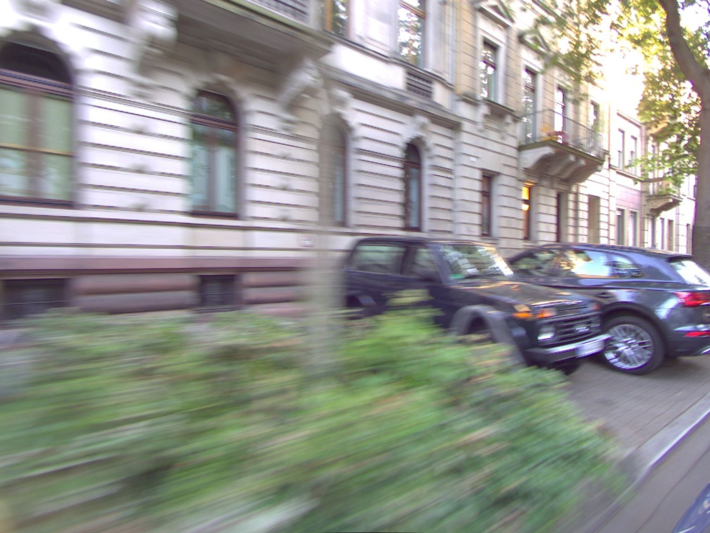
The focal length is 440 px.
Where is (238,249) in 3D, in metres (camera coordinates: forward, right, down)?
(8.11, -2.12, -0.29)

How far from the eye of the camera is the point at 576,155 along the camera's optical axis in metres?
14.7

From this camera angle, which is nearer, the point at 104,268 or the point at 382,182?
the point at 104,268

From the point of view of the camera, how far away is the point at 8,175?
21.1 ft

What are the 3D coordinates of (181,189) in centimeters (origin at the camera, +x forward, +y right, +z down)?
(732, -283, -120)

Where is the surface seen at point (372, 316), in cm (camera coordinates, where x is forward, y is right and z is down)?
(597, 24, 64)

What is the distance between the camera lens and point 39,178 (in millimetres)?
6670

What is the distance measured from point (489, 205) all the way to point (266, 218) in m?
7.70

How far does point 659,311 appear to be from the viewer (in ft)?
17.4

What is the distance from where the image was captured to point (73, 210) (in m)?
6.47

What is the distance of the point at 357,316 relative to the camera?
20.2 feet

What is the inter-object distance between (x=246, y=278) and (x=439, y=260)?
13.6 feet

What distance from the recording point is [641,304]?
5489 millimetres

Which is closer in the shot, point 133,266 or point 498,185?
point 133,266

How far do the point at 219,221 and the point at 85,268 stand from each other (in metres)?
2.14

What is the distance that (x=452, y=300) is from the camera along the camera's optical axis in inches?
192

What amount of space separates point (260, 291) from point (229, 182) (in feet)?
7.13

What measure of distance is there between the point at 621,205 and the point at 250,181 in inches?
721

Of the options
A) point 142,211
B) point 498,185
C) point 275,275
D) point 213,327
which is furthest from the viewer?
point 498,185

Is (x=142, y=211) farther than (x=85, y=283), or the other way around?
(x=142, y=211)

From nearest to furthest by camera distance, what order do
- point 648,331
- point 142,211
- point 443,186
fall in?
point 648,331 < point 142,211 < point 443,186

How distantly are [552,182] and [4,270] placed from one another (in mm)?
15208

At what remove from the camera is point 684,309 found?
5150mm
